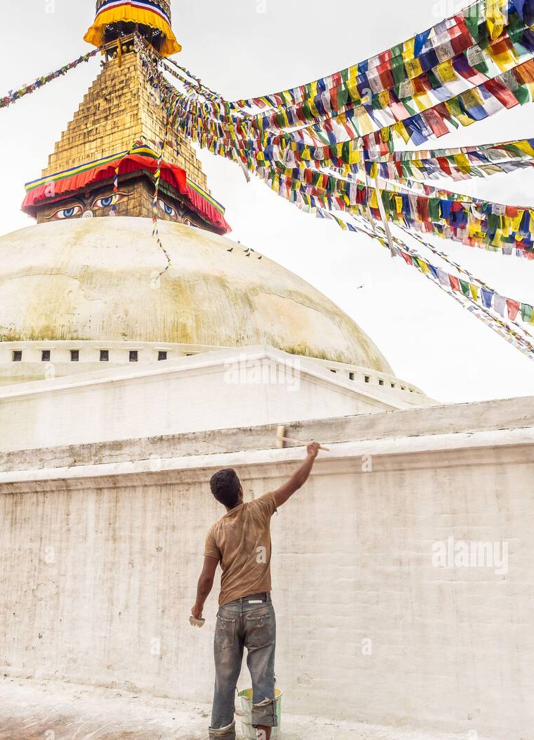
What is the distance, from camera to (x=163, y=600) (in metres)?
3.86

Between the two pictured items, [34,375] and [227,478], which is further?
[34,375]

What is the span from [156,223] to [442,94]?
34.8 feet

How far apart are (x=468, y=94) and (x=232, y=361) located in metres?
4.63

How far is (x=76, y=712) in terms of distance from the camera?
11.8 ft

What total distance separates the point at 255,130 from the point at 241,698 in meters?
4.16

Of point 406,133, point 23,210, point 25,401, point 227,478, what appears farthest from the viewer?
point 23,210

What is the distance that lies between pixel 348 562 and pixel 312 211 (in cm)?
343

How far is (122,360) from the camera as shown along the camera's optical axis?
991cm

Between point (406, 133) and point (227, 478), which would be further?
point (406, 133)

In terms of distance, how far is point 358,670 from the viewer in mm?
3222

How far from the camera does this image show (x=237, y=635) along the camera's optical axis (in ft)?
9.15

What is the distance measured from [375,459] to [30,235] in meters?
11.6

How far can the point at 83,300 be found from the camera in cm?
1056

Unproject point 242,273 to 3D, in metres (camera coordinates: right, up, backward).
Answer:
(-0.44, 1.73, -12.29)

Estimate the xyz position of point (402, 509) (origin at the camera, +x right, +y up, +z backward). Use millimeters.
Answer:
(668, -686, -3294)

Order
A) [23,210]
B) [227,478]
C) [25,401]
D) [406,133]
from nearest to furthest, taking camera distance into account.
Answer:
[227,478], [406,133], [25,401], [23,210]

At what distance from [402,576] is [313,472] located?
2.32ft

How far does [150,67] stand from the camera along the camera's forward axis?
48.9ft

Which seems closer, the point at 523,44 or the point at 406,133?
the point at 523,44

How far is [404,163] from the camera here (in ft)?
14.7

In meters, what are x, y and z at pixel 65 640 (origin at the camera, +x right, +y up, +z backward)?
(-1.28, -1.72, -4.21)

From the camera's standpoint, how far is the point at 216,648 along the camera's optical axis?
2.84 m
